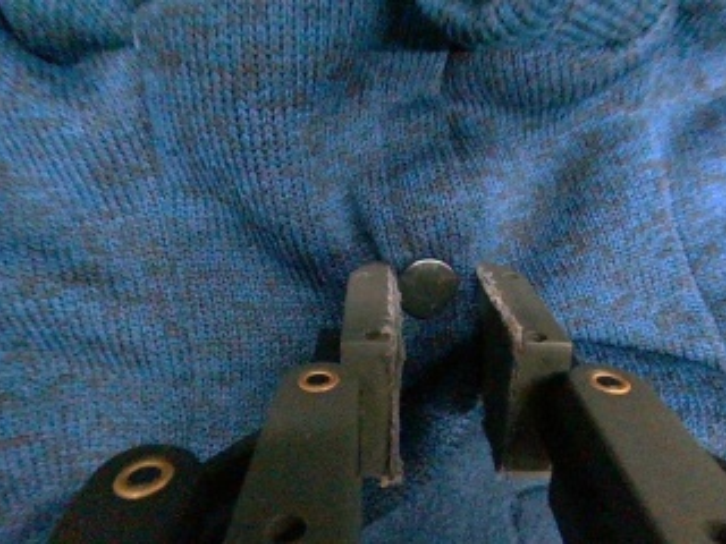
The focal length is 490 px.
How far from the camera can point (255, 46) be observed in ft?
0.286

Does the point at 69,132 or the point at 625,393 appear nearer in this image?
the point at 625,393

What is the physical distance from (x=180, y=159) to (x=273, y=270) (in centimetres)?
2.7

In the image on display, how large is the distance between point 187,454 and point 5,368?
0.055 meters

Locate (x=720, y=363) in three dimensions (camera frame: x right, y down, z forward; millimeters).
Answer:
(70, 18, 92)

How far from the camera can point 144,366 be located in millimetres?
96

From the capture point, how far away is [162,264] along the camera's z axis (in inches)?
3.73

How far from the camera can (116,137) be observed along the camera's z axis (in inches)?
3.64

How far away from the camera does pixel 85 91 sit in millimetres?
92

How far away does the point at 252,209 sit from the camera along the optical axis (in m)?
0.094

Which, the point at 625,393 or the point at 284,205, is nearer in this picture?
the point at 625,393

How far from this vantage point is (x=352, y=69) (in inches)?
3.67

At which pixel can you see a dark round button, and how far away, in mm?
(429, 286), 97 mm

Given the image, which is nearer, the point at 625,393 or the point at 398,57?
the point at 625,393

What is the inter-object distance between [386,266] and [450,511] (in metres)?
0.051

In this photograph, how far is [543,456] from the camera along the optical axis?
7.8 cm

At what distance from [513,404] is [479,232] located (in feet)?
0.118

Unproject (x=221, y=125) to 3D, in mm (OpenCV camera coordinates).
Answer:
(-26, -27, 91)

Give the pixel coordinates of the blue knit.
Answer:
[191,171]
